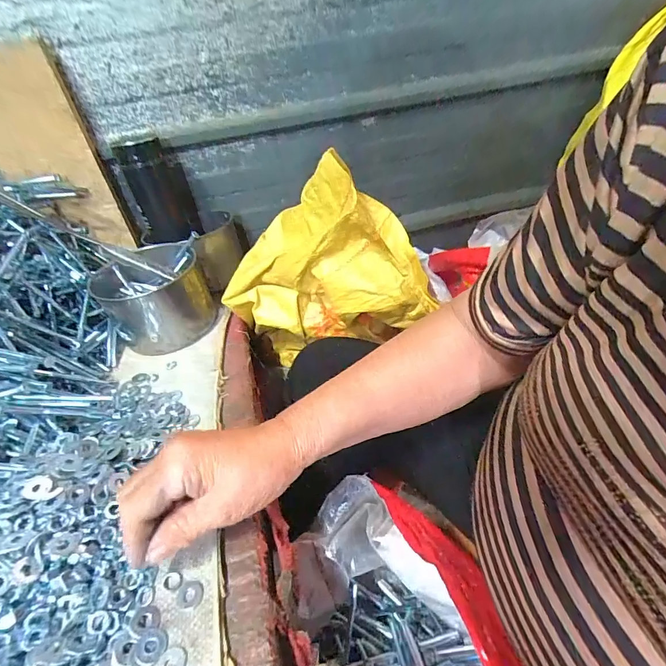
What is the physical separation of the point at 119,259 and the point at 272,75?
0.329 metres

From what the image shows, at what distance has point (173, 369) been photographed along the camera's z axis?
473mm

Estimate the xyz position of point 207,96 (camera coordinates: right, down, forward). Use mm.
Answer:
(-174, -327, 536)

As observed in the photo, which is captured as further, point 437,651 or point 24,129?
point 24,129

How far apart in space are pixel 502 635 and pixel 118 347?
0.510 m

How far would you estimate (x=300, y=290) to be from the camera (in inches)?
20.01

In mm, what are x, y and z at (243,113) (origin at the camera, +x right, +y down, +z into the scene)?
(-130, -318, 564)

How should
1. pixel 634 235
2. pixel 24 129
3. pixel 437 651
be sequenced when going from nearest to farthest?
pixel 634 235, pixel 437 651, pixel 24 129

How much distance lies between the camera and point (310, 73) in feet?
1.850

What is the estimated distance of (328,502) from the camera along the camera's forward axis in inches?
16.16

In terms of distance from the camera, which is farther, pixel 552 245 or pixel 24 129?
pixel 24 129

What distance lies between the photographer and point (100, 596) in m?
0.271

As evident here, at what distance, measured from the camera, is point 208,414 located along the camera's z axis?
407mm

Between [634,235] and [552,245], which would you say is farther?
[552,245]

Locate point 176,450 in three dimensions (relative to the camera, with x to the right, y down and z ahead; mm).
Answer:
(-103, 77, 254)

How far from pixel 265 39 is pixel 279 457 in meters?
0.526

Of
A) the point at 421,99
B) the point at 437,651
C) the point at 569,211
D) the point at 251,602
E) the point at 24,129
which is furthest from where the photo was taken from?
the point at 421,99

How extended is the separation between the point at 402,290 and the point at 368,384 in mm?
158

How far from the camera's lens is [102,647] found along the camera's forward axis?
25.2 centimetres

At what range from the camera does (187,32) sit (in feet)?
1.564

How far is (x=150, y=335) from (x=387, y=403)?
1.088 feet

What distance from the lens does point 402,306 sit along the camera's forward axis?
1.513 ft

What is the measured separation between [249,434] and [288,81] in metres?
0.514
